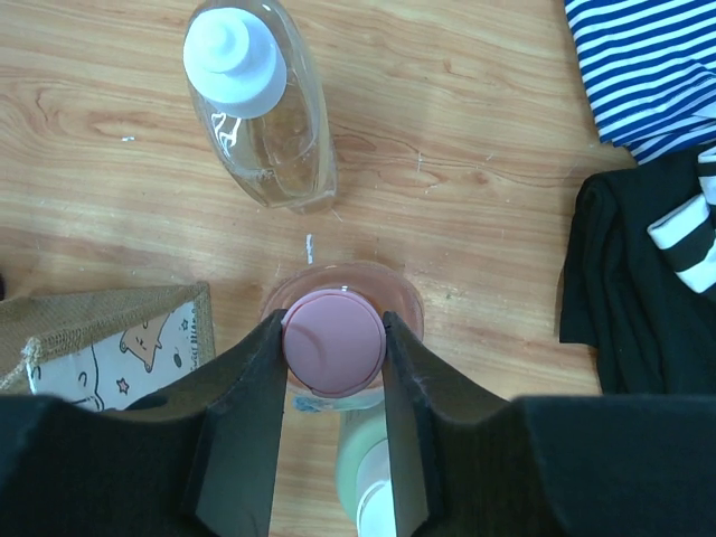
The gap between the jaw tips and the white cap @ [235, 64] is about 3 inches.
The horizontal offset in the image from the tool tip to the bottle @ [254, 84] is 1 inch to the left.
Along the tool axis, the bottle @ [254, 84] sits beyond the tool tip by 2 inches.
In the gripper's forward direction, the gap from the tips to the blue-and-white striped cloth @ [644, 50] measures 8 inches.
